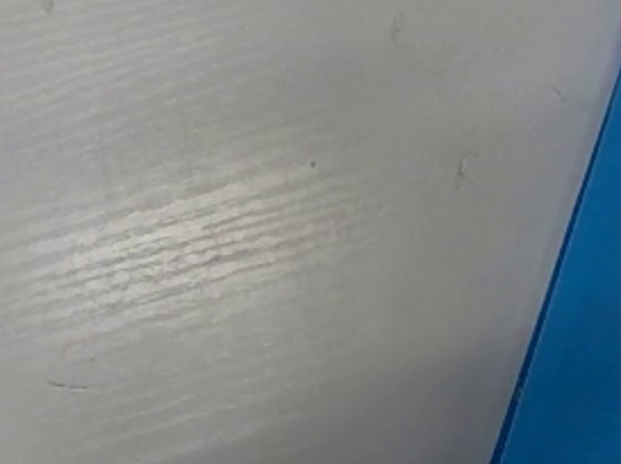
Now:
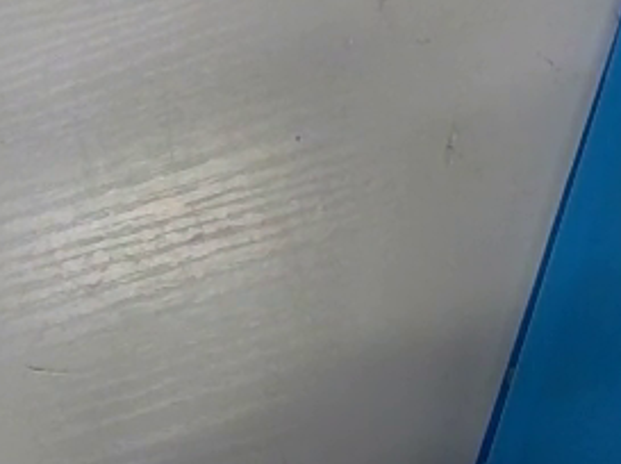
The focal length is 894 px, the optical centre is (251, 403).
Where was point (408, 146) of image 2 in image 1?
[419, 173]
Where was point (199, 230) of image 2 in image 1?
[216, 252]
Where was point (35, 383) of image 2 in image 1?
[56, 398]
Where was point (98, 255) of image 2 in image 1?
[120, 276]
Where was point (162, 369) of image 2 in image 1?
[180, 386]
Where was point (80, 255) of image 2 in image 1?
[102, 276]
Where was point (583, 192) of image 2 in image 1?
[589, 218]
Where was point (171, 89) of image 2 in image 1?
[191, 117]
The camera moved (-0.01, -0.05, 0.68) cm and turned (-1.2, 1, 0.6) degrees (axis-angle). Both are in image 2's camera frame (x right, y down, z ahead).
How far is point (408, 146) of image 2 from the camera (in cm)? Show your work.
In image 1: (419, 173)
Lens distortion: small
With the camera's turn undone = (419, 173) rotated by (1.2, -1, -0.6) degrees = (401, 152)
Shift in x = 401 - 408 = -7 px, too small to triangulate
Depth ≈ 22.0 cm
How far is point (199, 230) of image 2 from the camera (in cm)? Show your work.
In image 1: (216, 252)
Lens distortion: small
With the camera's turn undone = (216, 252) rotated by (1.2, -1, -0.6) degrees = (199, 233)
Shift in y = 233 - 230 = 3 px, too small to triangulate
Depth ≈ 22.4 cm
